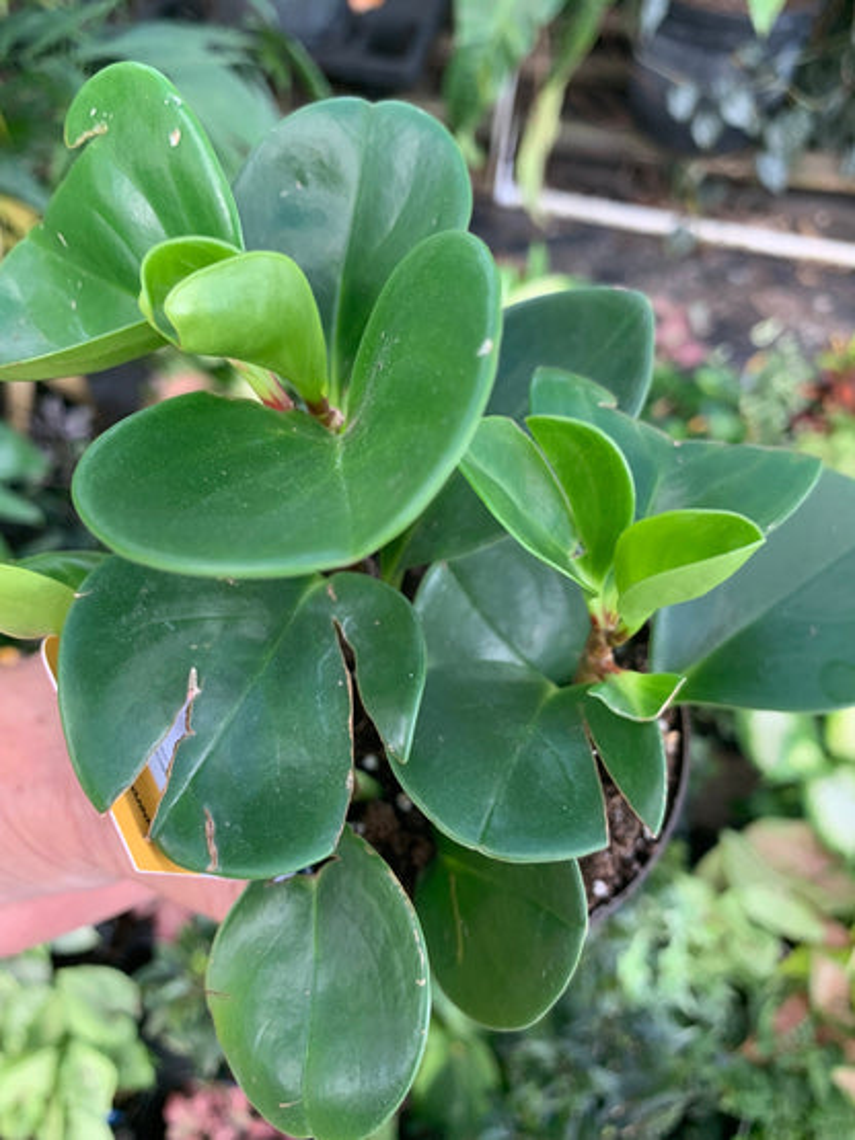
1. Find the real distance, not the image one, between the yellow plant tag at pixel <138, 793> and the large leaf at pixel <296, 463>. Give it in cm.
About 8.6 cm.
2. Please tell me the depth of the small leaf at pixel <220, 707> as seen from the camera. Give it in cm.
About 30.5 cm.
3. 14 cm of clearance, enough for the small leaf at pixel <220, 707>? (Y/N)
Y.
